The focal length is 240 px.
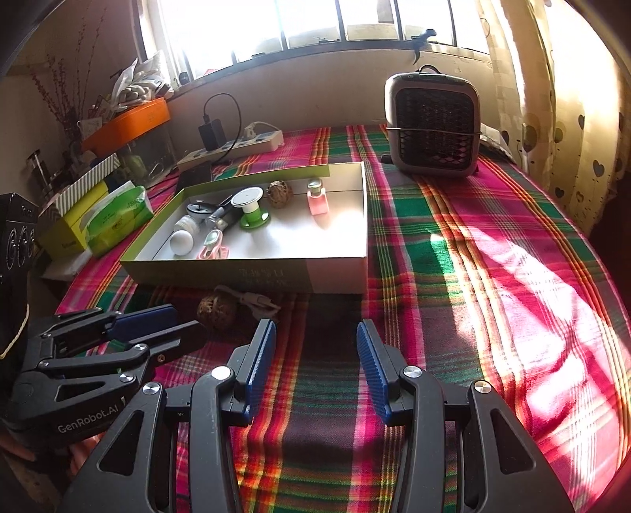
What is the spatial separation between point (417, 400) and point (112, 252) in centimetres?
42.1

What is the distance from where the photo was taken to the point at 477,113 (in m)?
0.196

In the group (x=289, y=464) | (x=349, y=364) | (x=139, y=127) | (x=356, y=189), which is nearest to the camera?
(x=289, y=464)

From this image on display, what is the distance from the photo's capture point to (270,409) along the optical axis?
116 mm

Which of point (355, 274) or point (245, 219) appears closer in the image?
point (355, 274)

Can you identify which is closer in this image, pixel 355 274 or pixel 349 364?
pixel 349 364

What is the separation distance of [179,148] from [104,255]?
1.497ft

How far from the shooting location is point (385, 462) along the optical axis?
0.085 metres

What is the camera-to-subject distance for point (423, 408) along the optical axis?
5.8 centimetres

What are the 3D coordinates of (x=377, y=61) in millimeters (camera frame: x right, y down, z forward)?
(143, -452, 416)

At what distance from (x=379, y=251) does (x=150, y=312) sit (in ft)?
0.596

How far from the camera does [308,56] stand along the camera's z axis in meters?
0.431

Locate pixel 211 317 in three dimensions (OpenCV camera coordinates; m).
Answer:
(-0.069, 0.040, 0.148)

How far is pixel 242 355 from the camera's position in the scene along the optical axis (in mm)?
88

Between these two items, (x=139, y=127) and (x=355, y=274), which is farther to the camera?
(x=139, y=127)

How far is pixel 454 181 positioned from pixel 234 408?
1.043ft

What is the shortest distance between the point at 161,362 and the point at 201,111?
0.671 m

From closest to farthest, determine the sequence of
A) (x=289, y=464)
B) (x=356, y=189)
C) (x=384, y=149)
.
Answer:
(x=289, y=464)
(x=356, y=189)
(x=384, y=149)

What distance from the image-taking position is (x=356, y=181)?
0.257 metres

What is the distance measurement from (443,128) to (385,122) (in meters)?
0.341

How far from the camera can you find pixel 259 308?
0.160m

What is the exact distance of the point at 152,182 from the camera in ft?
1.663

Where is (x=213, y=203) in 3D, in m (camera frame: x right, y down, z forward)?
(-0.137, -0.072, 0.302)
